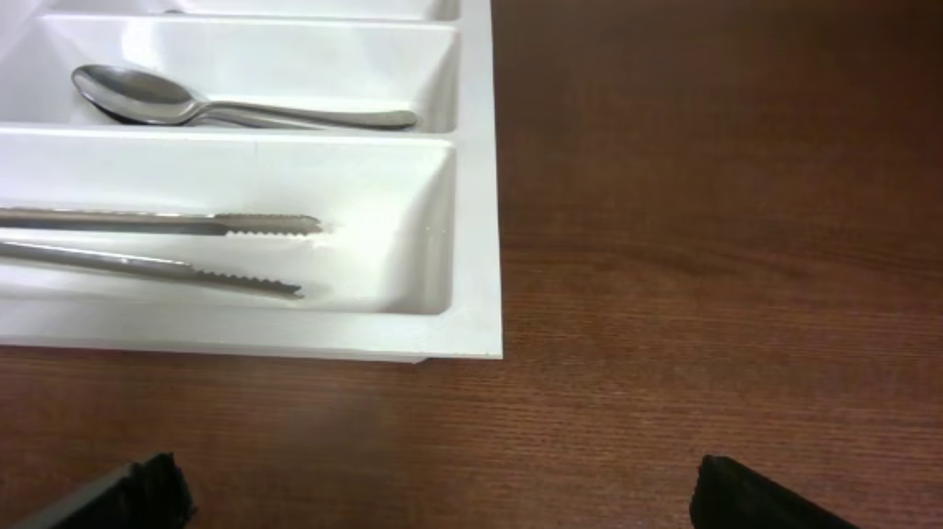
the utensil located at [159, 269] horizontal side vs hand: Left
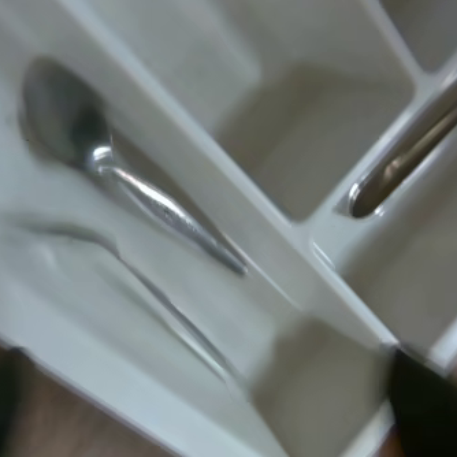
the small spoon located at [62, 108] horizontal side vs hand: Left
